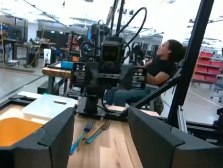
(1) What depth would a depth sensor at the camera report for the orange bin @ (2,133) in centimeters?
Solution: 41.3 cm.
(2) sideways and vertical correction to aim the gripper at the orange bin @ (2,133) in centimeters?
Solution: 24.4 cm to the left / 20.0 cm down.
